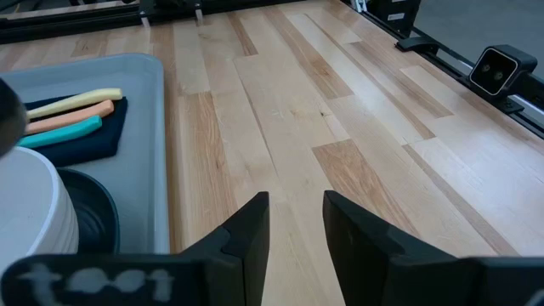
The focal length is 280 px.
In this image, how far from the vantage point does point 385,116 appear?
32.1 cm

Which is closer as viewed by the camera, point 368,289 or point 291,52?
point 368,289

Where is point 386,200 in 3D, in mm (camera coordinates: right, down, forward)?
(99, 39, 241)

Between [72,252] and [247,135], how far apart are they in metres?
0.190

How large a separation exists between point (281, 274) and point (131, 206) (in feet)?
0.479

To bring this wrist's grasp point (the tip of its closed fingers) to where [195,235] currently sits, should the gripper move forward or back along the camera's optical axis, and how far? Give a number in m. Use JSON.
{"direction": "forward", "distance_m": 0.115}

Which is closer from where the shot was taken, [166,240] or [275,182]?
[166,240]

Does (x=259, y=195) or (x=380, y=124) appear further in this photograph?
(x=380, y=124)

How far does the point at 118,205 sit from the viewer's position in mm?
245

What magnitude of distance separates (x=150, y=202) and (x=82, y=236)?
5.7cm

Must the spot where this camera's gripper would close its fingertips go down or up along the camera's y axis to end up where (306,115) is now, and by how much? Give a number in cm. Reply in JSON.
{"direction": "up", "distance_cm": 6.7}

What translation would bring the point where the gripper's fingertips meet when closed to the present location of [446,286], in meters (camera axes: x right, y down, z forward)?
(0.017, 0.001, -0.067)

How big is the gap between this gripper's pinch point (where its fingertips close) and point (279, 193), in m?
0.142

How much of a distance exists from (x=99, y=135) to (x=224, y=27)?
33.4 centimetres

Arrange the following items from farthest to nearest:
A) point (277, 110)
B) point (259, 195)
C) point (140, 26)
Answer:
point (140, 26)
point (277, 110)
point (259, 195)

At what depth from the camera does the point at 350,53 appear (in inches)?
16.99

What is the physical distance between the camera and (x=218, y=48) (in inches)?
18.29

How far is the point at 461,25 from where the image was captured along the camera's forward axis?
2.555 meters

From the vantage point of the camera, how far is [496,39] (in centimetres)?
231.8

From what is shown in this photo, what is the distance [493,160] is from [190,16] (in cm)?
57.3

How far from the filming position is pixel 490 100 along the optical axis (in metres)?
0.329

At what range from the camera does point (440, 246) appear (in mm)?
210

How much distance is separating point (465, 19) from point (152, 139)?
3.340m

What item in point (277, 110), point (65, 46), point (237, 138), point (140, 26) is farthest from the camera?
point (140, 26)

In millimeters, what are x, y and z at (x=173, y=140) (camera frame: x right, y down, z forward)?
(-112, -17, 307)

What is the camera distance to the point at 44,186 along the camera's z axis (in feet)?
0.592

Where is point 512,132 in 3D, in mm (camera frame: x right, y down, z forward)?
(259, -25, 295)
